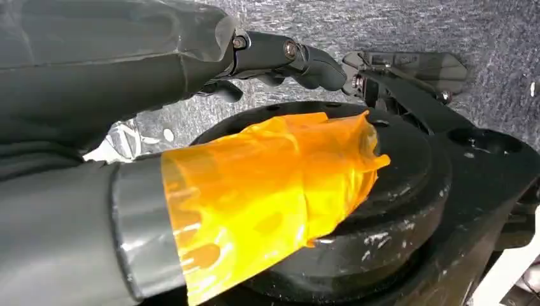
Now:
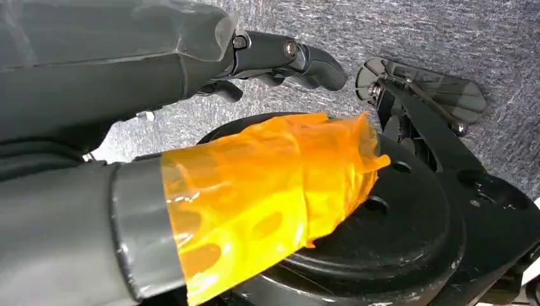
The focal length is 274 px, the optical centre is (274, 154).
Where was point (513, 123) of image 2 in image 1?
[498, 84]
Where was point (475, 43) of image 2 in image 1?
[441, 17]
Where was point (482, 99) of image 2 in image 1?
[462, 68]
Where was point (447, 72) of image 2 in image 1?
[423, 50]
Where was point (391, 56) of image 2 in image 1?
[366, 47]
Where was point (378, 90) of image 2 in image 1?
[361, 81]
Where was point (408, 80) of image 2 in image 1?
[387, 65]
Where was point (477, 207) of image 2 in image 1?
[471, 158]
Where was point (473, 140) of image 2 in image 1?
[464, 108]
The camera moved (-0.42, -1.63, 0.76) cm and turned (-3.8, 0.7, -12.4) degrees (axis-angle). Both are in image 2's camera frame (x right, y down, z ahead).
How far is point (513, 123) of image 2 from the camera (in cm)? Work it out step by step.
Same point in image 1: (498, 84)
Lens distortion: small
Without the rotation = (498, 84) rotated by (3.8, -0.7, 12.4) degrees = (507, 115)
Disparity in y = 115 − 123 = -8 px, too small to triangulate
Depth ≈ 51.6 cm
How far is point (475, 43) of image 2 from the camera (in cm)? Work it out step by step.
Same point in image 1: (441, 17)
Lens distortion: small
Without the rotation = (441, 17) rotated by (3.8, -0.7, 12.4) degrees = (470, 35)
Disparity in y = 35 − 43 = -8 px, too small to triangulate
Depth ≈ 49.7 cm
